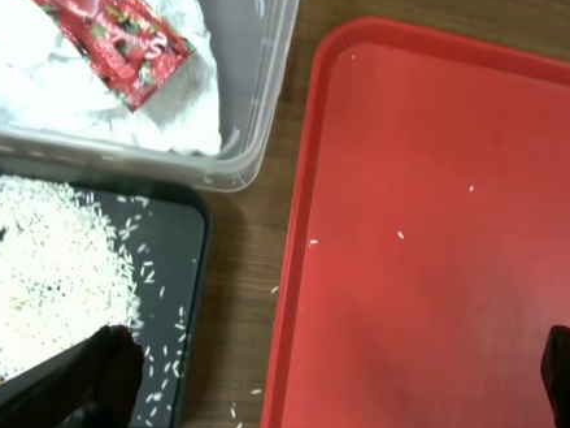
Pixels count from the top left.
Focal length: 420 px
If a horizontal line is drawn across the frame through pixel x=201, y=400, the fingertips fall above it.
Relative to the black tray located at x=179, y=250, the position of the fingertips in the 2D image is lower.
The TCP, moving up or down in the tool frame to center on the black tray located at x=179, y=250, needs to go 8.5 cm down.
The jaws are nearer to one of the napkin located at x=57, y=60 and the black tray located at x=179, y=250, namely the black tray.
